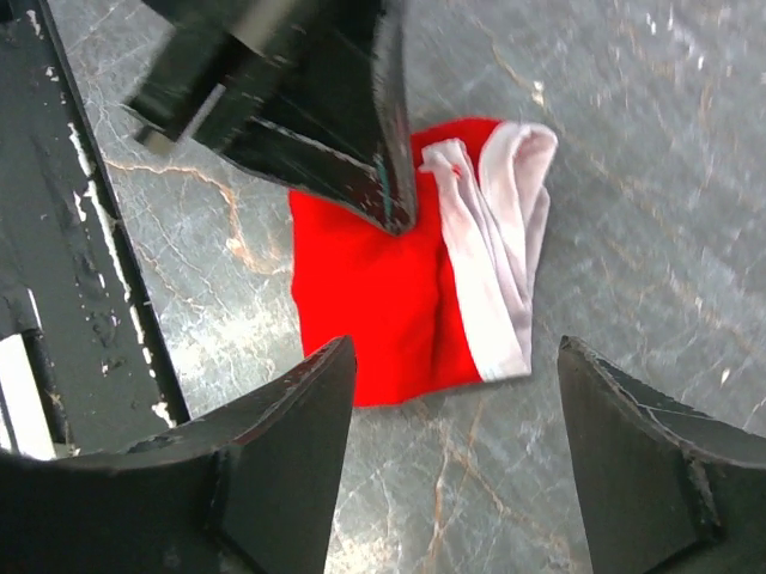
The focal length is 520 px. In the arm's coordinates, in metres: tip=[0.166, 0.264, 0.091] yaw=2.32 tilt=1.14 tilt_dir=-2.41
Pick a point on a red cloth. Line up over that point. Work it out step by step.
Red cloth: at (374, 284)
Where the gripper would land: (450, 369)
Offset right in the picture ≈ -0.032 m
Offset up in the picture ≈ 0.034 m
Picture right, in the arm's axes = (cos(yaw), sin(yaw)) = (cos(2.32), sin(2.32)) = (-0.681, 0.732)
Picture up, in the arm's axes = (-sin(yaw), cos(yaw)) = (-0.732, -0.681)
Move = offset right * picture right + offset up * picture up = -0.032 * (-0.681, 0.732) + 0.034 * (-0.732, -0.681) = (-0.003, -0.047) m
Target = tip + move = (0.166, 0.264) + (-0.003, -0.047) = (0.163, 0.217) m
Distance to move = sqrt((-0.003)^2 + (-0.047)^2) = 0.047 m
Lined up to begin with (within 0.02 m)? 0.047 >= 0.02, so no
